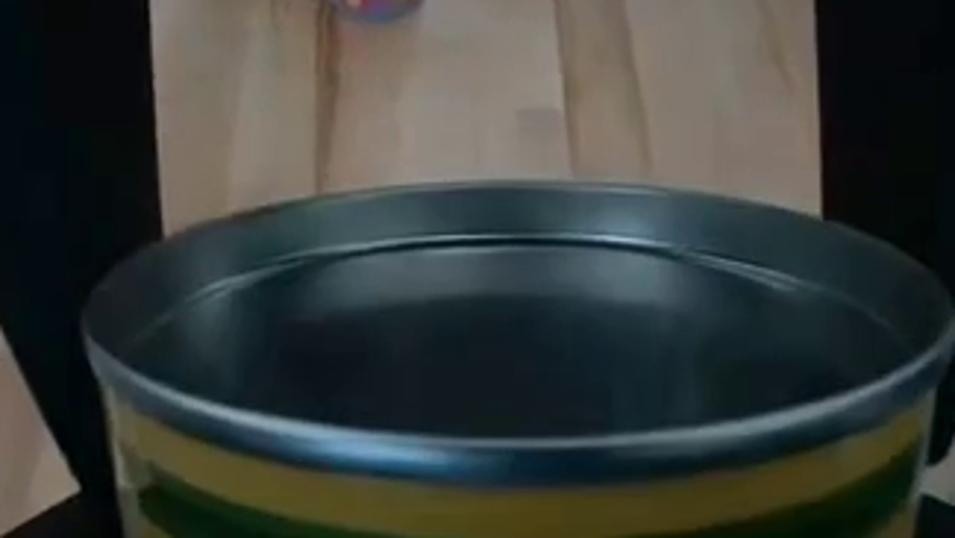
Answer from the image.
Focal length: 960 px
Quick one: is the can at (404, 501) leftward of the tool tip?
yes

